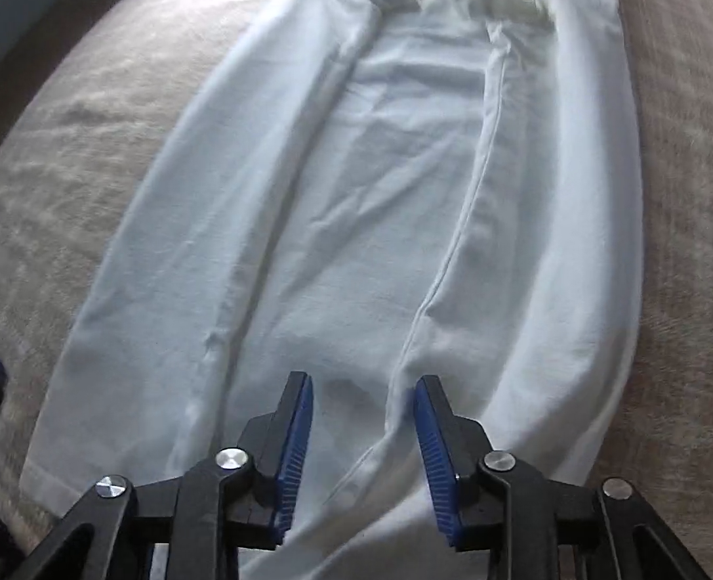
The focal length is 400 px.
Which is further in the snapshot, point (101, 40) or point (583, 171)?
point (101, 40)

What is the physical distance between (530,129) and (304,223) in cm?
11.4

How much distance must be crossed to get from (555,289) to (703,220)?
0.10 meters

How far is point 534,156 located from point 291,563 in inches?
7.61

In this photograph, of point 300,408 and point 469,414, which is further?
point 469,414

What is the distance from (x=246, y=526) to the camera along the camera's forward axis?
0.212ft

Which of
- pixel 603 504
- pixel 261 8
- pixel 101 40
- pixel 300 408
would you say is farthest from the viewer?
pixel 101 40

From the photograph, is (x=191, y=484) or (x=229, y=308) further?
(x=229, y=308)

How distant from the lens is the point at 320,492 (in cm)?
13.1

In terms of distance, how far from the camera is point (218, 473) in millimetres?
73

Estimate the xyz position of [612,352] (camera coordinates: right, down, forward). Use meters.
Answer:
(0.090, 0.022, 0.120)

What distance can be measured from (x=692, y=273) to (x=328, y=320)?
0.523 feet

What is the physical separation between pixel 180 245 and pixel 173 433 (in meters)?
0.09

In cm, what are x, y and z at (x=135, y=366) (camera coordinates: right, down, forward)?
(-10.2, 3.6, 16.4)

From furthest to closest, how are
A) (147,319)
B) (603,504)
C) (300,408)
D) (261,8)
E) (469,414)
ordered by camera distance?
(261,8)
(147,319)
(469,414)
(300,408)
(603,504)

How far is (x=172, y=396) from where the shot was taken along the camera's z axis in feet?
0.51

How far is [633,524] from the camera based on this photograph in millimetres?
55

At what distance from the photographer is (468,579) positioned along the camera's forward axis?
107 millimetres

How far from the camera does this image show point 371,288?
0.505ft

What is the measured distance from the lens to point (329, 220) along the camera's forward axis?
0.17 m

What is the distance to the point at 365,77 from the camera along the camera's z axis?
0.20 meters

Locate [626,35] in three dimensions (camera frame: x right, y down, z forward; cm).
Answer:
(17.8, -16.6, 18.2)

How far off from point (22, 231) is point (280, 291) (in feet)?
0.78
